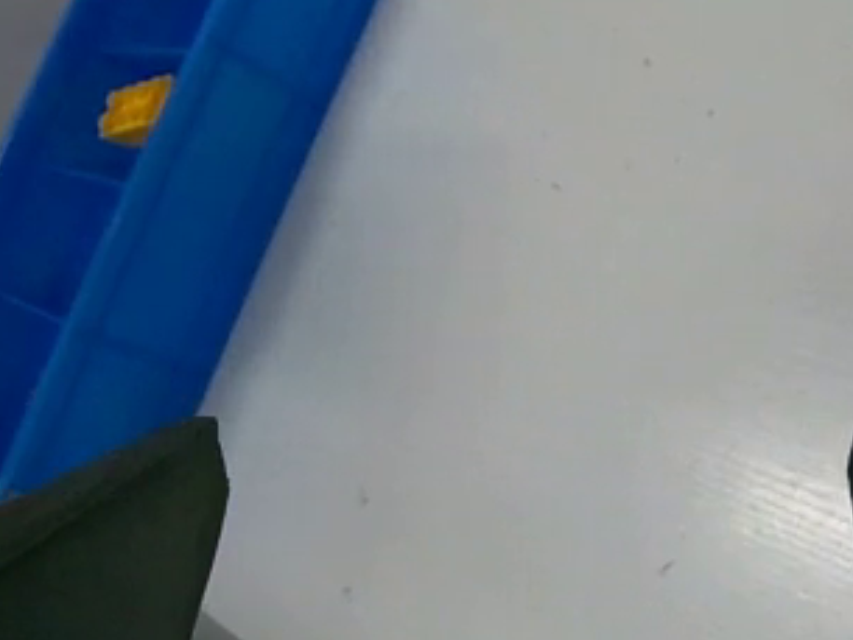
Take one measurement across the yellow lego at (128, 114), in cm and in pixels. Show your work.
True span ≈ 4.2 cm
Endpoints: (116, 140), (147, 78)
Span in pixels = √((147 − 116)² + (140 − 78)²) = 69 px
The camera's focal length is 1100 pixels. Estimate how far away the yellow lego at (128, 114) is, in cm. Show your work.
Distance from the camera = focal length × true span / span in pixels = 1100 × 4.2 / 69 = 67.0 cm
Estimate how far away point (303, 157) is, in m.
0.608
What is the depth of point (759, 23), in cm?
43.7
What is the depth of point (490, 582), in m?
0.420
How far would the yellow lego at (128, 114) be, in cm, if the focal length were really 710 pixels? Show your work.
Distance from the camera = focal length × true span / span in pixels = 710 × 4.2 / 69 = 43.2 cm
